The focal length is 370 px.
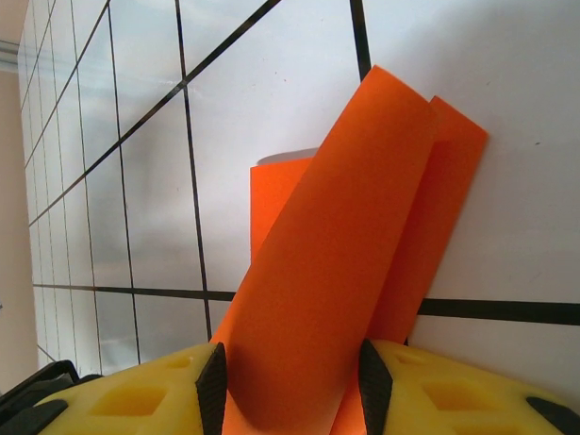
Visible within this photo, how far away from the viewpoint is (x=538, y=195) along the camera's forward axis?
0.070 meters

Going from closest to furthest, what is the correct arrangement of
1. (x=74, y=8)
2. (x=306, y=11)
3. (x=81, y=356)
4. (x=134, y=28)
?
(x=306, y=11)
(x=134, y=28)
(x=74, y=8)
(x=81, y=356)

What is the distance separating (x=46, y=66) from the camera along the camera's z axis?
0.440m

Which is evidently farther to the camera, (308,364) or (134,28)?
(134,28)

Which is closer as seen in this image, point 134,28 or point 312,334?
point 312,334

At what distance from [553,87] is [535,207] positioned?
0.072ft

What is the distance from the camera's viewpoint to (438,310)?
86 millimetres

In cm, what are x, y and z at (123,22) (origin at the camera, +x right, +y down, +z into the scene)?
(-10.6, -12.4, 23.6)

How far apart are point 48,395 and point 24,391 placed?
16 mm

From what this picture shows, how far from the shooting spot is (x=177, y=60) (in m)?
0.180

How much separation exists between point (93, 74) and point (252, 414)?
0.294 metres

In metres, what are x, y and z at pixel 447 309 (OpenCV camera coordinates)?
(0.036, 0.021, 0.084)

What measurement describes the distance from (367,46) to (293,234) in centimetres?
5.3

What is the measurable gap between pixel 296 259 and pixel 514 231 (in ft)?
0.151

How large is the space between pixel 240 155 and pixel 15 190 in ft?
2.259

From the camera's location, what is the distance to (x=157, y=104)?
201 millimetres

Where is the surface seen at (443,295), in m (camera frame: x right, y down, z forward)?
(0.035, 0.018, 0.085)

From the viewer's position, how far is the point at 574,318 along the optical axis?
2.63 inches

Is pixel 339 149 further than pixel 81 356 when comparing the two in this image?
No

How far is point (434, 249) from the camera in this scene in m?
0.085

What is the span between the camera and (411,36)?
3.49 inches

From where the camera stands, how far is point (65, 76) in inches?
14.50

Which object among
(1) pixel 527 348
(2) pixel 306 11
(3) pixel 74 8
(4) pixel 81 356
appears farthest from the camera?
(4) pixel 81 356
